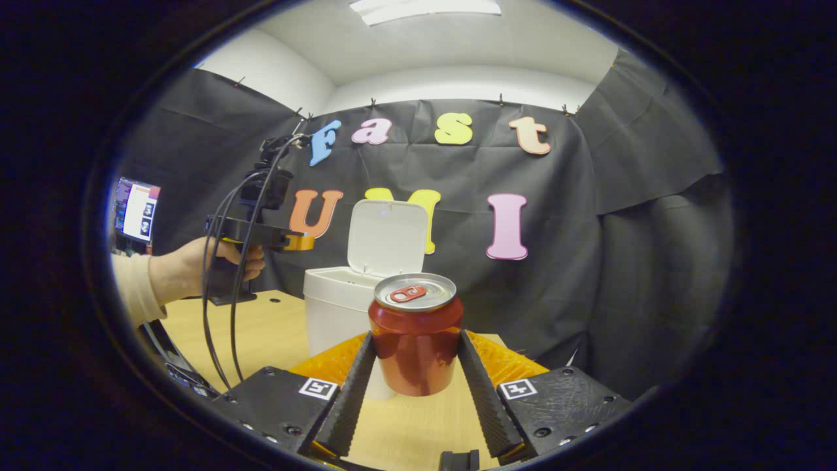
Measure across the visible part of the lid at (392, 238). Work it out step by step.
Real span ≈ 20.0 cm
Endpoints: (348, 235), (426, 242)
Apparent span = √((426 - 348)² + (242 - 235)²) = 78 px
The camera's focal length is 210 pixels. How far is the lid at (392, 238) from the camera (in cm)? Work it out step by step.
Distance from the camera = focal length × real span / apparent span = 210 × 20.0 / 78 = 53.8 cm
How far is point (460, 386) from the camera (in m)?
0.405
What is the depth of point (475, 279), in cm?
80.4
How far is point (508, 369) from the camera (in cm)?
8.1
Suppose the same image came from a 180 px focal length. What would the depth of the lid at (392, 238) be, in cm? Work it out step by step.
Distance from the camera = focal length × real span / apparent span = 180 × 20.0 / 78 = 46.2 cm
